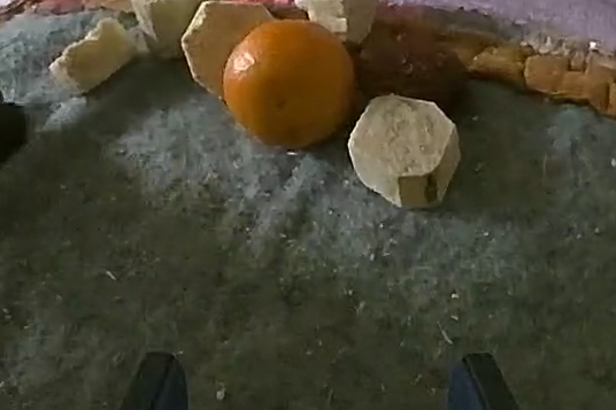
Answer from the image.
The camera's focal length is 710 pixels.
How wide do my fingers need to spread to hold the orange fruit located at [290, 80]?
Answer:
3.3 cm.
